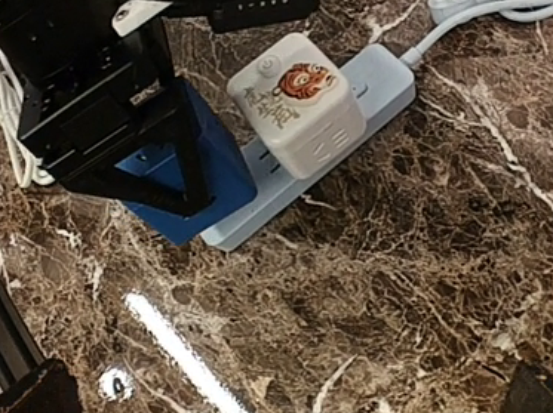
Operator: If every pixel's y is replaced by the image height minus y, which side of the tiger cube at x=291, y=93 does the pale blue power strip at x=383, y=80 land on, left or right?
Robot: Right.
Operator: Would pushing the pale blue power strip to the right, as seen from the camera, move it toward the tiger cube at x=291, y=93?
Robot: No.
